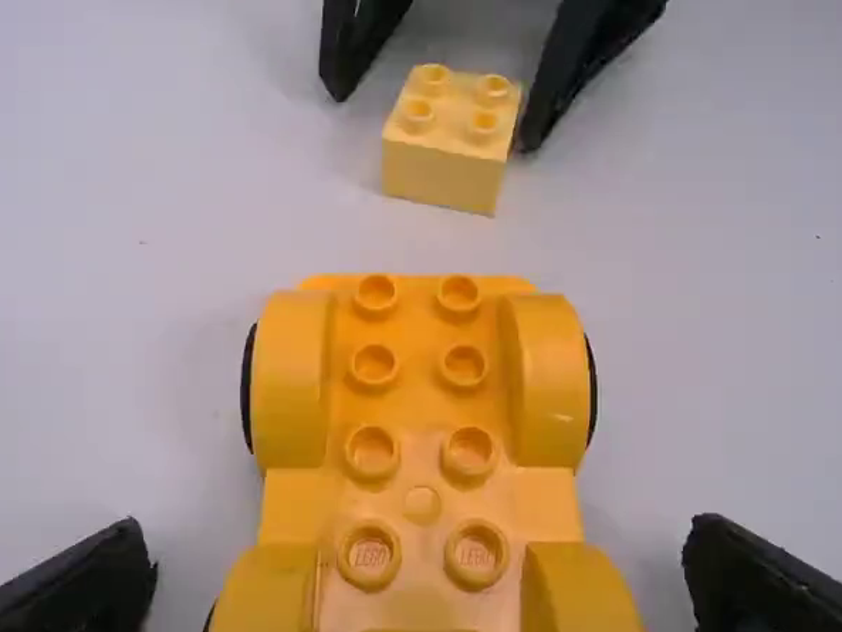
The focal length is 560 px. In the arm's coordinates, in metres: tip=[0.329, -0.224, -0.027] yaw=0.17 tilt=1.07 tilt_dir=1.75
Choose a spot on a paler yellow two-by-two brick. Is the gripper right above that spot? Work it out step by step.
Paler yellow two-by-two brick: pixel (450, 139)
Going straight down, the gripper lands at: (419, 547)
Error right in the image ≈ 0.009 m
Error up in the image ≈ 0.099 m
Image right, in the arm's axes = (cos(yaw), sin(yaw)) = (cos(0.17), sin(0.17)) = (0.986, 0.169)
Image up, in the arm's axes = (-sin(yaw), cos(yaw)) = (-0.169, 0.986)
Move = error right × image right + error up × image up = 0.009 × (0.986, 0.169) + 0.099 × (-0.169, 0.986) = (-0.008, 0.099) m
Goal = tip + move = (0.329, -0.224) + (-0.008, 0.099) = (0.321, -0.125) m
Length of the move = √((-0.008)² + 0.099²) = 0.099 m
Lined up (within 0.02 m)? 0.099 ≥ 0.02, so no
